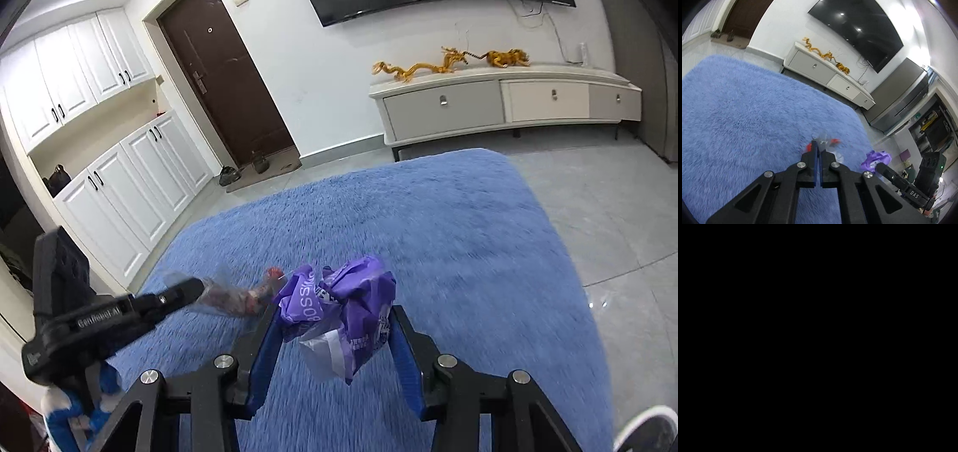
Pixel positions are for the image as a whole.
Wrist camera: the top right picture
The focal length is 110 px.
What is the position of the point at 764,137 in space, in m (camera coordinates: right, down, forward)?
(-0.081, 0.033, 0.143)

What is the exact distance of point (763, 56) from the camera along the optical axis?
45.06 inches

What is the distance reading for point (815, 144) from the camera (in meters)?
0.116

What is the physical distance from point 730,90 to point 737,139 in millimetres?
99

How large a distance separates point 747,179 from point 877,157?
0.714ft

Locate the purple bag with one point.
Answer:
[875,160]

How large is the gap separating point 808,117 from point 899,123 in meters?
2.946

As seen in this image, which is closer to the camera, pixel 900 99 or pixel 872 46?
pixel 872 46

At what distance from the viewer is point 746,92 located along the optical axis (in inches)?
6.51

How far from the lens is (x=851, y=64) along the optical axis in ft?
5.036

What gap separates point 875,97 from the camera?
6.659 ft

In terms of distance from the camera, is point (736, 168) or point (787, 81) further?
point (787, 81)

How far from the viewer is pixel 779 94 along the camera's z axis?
223 mm

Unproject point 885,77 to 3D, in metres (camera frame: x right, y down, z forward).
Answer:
(1.474, -0.842, 1.854)

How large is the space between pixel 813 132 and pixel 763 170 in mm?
126

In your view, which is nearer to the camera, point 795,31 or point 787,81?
point 787,81

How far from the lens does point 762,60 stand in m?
1.112

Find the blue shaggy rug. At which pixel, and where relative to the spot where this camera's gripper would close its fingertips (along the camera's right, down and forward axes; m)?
[742,112], offset (-0.123, -0.041, 0.010)

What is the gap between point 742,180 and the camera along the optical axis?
0.279ft
